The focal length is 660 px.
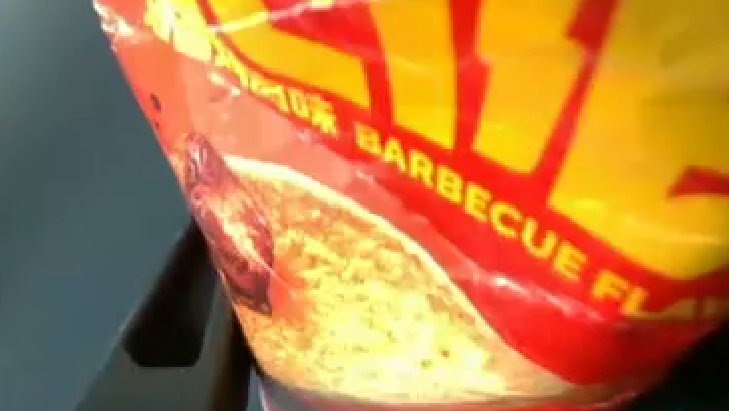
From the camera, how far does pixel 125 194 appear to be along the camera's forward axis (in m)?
0.203

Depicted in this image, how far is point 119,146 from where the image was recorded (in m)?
0.213

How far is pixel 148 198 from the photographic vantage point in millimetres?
203

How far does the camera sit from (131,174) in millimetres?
207
